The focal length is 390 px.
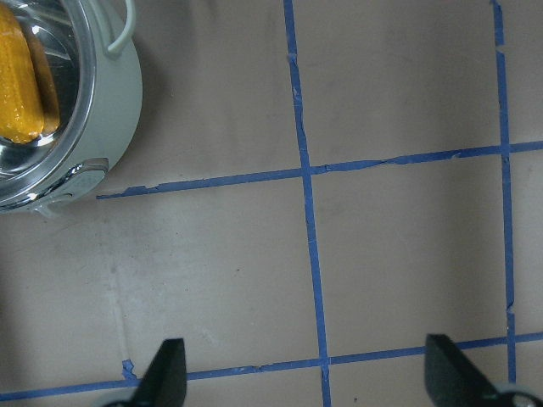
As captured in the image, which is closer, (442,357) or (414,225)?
(442,357)

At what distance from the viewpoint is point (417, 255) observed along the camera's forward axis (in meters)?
0.476

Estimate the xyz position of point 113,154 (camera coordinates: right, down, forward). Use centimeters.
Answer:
(-16.8, -4.7, 40.3)

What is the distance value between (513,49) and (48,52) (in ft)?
1.666

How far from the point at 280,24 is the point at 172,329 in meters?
0.384

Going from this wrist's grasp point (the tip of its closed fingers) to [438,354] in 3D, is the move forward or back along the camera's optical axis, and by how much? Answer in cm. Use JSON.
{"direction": "back", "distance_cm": 2.6}

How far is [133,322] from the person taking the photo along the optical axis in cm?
48.3

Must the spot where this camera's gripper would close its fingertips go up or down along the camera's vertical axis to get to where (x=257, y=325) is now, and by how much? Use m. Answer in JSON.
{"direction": "down", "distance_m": 0.094}

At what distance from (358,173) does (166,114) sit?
234 mm

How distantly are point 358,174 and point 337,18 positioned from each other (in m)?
0.178

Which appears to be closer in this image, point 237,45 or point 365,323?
point 237,45

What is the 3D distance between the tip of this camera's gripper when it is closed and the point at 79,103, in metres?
0.280

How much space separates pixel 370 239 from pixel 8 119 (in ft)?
1.308

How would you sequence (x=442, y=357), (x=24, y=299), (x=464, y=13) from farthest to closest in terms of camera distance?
(x=24, y=299), (x=464, y=13), (x=442, y=357)

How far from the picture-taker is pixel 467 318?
487 mm

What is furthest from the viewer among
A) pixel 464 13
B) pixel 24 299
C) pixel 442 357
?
pixel 24 299

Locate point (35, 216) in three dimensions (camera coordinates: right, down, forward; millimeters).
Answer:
(-287, 19, 465)

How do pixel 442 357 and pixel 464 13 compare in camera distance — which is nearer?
pixel 442 357

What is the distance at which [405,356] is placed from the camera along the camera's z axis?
492 millimetres

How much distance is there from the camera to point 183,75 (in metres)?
0.447

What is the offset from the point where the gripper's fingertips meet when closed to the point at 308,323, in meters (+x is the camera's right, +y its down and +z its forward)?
(0.028, 0.092, 0.326)

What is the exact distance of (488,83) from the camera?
451mm

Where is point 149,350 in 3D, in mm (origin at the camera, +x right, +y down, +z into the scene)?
(-158, 187, 487)

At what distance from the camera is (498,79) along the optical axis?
0.451 metres

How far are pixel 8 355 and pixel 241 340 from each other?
29.2 centimetres

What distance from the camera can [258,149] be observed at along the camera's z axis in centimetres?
45.9

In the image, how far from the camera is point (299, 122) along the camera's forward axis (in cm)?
45.5
